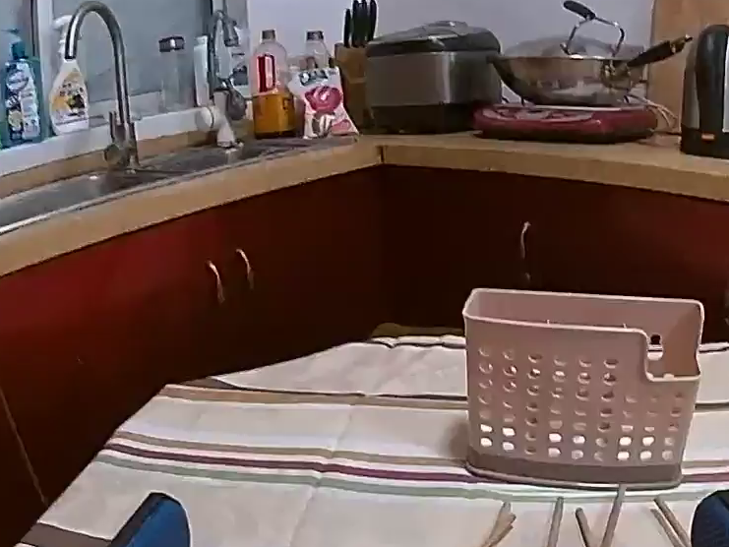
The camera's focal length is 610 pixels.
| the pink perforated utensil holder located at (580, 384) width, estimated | 0.179 m |
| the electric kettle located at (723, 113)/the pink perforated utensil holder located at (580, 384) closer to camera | the pink perforated utensil holder |
